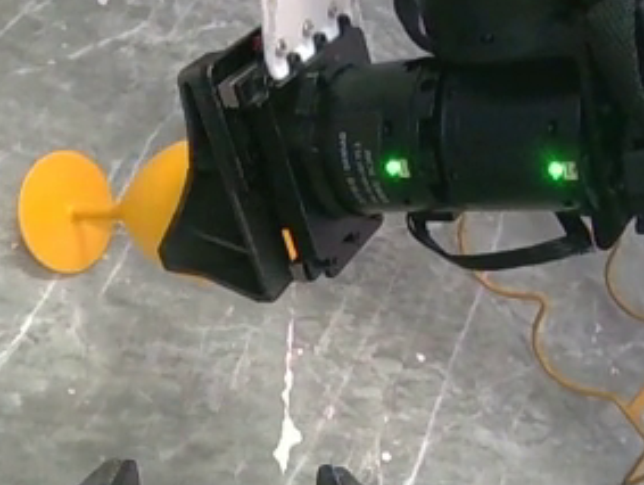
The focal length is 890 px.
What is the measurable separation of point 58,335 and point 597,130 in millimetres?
354

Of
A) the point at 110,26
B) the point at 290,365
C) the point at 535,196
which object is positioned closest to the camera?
the point at 535,196

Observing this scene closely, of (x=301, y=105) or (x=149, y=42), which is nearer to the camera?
(x=301, y=105)

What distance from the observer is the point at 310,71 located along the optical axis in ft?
1.128

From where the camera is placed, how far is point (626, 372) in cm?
83.3

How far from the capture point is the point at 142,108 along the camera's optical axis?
652 mm

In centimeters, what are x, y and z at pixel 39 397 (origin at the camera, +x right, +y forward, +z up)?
(-16.5, 50.4, -9.0)

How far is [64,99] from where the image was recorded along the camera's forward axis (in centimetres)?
61.5

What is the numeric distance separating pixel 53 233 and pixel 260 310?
158 mm

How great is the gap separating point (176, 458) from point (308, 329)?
151mm

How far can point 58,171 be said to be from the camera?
0.554 m

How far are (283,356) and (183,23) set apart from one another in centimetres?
27.9

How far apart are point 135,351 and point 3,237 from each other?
108 millimetres

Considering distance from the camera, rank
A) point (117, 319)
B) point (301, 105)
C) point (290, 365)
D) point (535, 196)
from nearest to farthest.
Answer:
1. point (535, 196)
2. point (301, 105)
3. point (117, 319)
4. point (290, 365)

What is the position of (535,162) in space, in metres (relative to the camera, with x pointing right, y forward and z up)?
(0.067, 0.295, 0.024)

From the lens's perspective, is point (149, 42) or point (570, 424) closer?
point (149, 42)

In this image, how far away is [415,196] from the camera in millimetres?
327

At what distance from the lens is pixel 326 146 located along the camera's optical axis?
0.336 meters

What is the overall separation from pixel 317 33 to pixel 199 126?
5.6cm

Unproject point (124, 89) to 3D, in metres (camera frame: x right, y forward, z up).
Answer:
(-0.143, 0.650, 0.109)

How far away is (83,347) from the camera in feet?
1.753

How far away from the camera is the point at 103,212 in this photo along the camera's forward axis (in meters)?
0.562

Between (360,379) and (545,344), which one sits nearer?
(360,379)
